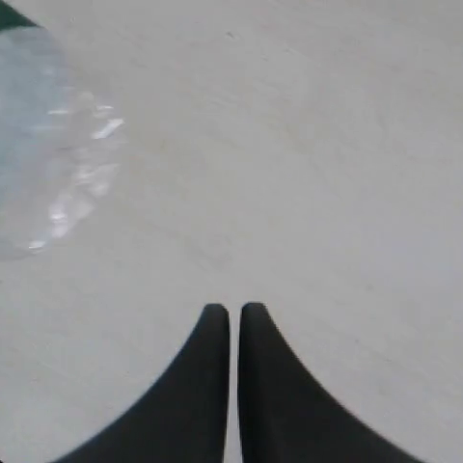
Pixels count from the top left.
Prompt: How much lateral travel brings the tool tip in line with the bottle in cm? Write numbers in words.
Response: Left by thirteen centimetres

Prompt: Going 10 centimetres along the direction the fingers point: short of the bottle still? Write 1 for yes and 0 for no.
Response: 1

